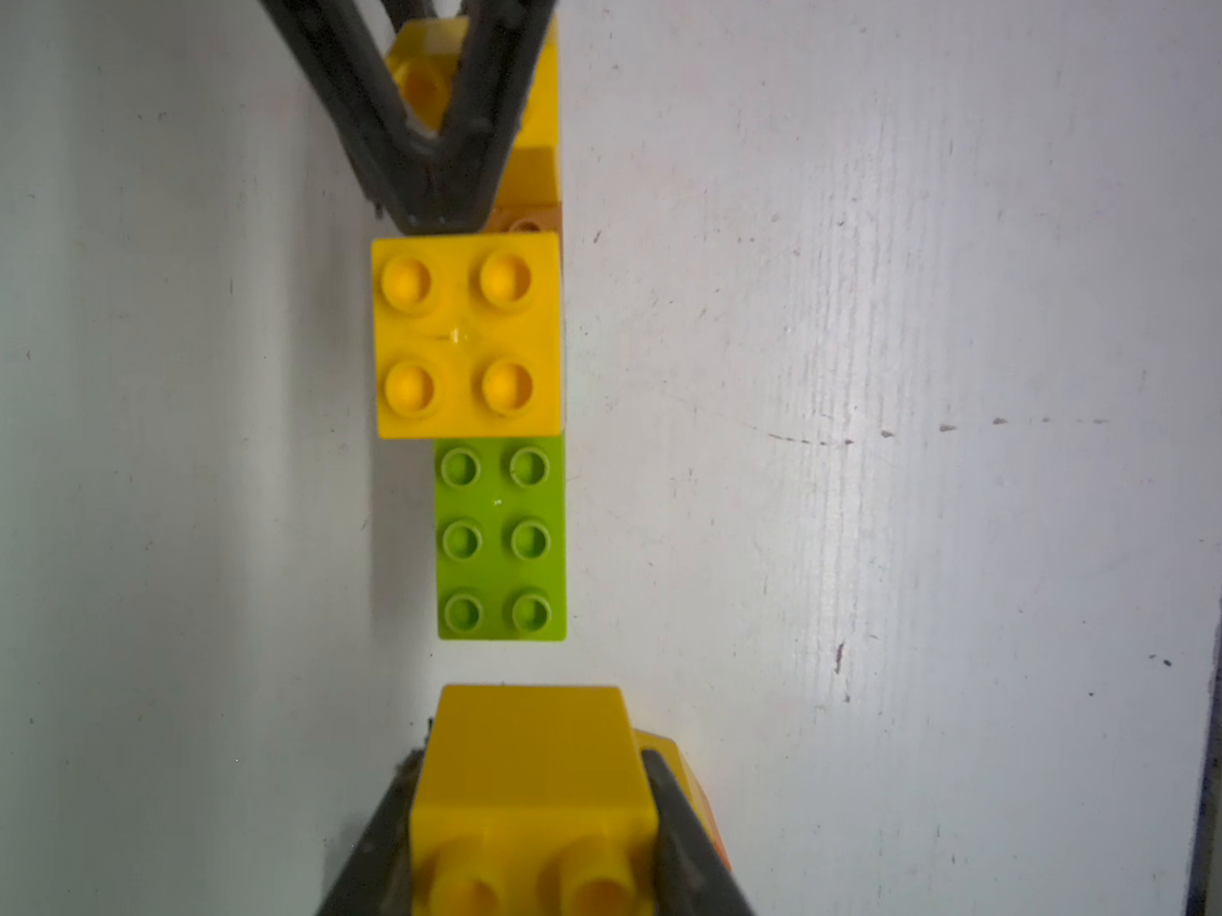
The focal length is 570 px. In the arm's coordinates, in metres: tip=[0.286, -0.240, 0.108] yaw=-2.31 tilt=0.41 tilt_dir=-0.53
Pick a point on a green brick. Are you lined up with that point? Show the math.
Green brick: pixel (501, 536)
Going straight down, the gripper lands at: (537, 780)
Gap right in the image ≈ -0.008 m
Gap up in the image ≈ 0.034 m
Image right, in the arm's axes = (cos(yaw), sin(yaw)) = (cos(-2.31), sin(-2.31)) = (-0.674, -0.739)
Image up, in the arm's axes = (-sin(yaw), cos(yaw)) = (0.739, -0.674)
Move = gap right × image right + gap up × image up = -0.008 × (-0.674, -0.739) + 0.034 × (0.739, -0.674) = (0.031, -0.017) m
New position = tip + move = (0.286, -0.240) + (0.031, -0.017) = (0.317, -0.257) m
Length of the move = √(0.031² + (-0.017)²) = 0.035 m
Lined up (within 0.02 m)? 0.035 ≥ 0.02, so no
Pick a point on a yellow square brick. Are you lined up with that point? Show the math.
Yellow square brick: pixel (530, 837)
Going straight down, the gripper lands at: (537, 780)
Gap right in the image ≈ 0.002 m
Gap up in the image ≈ 0.007 m (measured in the arm's xy plane; from this camera angle, the point appears below the landing spot)
Image right, in the arm's axes = (cos(yaw), sin(yaw)) = (cos(-2.31), sin(-2.31)) = (-0.674, -0.739)
Image up, in the arm's axes = (-sin(yaw), cos(yaw)) = (0.739, -0.674)
Move = gap right × image right + gap up × image up = 0.002 × (-0.674, -0.739) + 0.007 × (0.739, -0.674) = (0.004, -0.006) m
New position = tip + move = (0.286, -0.240) + (0.004, -0.006) = (0.290, -0.246) m
Length of the move = √(0.004² + (-0.006)²) = 0.007 m
Lined up (within 0.02 m)? 0.007 < 0.02, so yes
